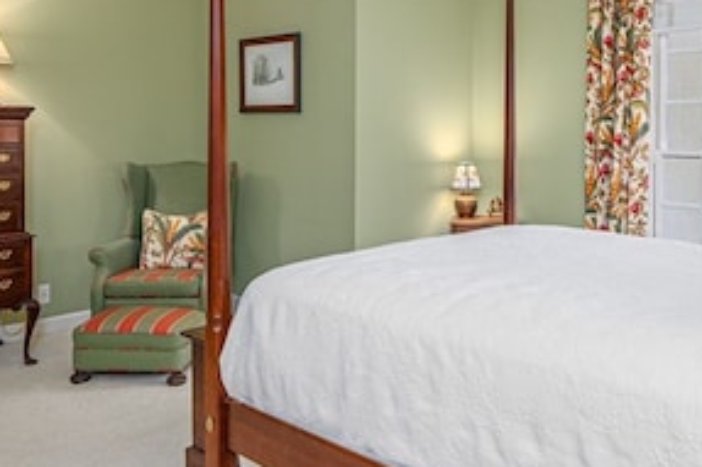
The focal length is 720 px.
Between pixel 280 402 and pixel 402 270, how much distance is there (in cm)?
53

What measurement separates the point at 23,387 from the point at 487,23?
3.52m

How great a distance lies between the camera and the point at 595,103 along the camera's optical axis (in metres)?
4.21

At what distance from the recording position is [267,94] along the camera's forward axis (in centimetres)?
479

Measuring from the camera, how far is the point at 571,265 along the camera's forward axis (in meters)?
2.41

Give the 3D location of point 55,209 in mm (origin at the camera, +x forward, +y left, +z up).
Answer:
(4695, 1866, 181)

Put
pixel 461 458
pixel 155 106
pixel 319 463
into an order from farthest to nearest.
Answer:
pixel 155 106 → pixel 319 463 → pixel 461 458

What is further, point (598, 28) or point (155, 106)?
point (155, 106)

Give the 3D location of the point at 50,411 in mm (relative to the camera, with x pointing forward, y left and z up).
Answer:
(3555, 1378, -796)

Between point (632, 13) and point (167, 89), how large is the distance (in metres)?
3.18

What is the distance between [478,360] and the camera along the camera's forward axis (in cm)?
172

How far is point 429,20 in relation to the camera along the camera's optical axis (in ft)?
15.1

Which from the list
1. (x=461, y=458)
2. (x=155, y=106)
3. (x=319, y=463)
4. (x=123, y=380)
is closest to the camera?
(x=461, y=458)

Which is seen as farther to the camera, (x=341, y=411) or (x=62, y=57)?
(x=62, y=57)

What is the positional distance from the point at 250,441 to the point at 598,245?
1465 millimetres

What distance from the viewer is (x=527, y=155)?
15.2 feet

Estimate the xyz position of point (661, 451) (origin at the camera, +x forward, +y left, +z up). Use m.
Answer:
(1.43, -0.60, -0.41)

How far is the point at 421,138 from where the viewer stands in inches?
183

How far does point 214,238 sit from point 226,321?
0.97 ft

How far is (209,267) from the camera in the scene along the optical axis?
233 centimetres

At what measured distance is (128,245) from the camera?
4.38 metres

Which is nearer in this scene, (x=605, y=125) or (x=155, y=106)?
(x=605, y=125)

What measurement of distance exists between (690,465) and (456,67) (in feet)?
12.3
